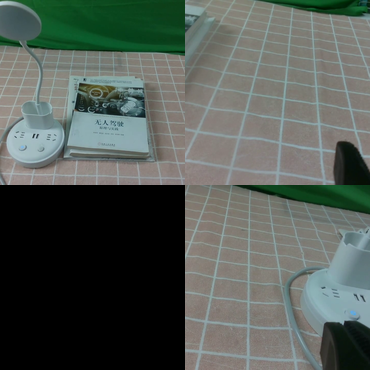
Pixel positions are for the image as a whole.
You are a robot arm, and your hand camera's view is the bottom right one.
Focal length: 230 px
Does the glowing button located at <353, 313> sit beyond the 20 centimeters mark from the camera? yes
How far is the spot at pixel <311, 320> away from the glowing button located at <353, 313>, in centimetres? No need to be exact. The direct distance between the spot at pixel <311, 320> and the glowing button located at <353, 313> works out to 5 centimeters.
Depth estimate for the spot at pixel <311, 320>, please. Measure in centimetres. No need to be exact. Judging by eye, the spot at pixel <311, 320> is 29 centimeters from the camera.
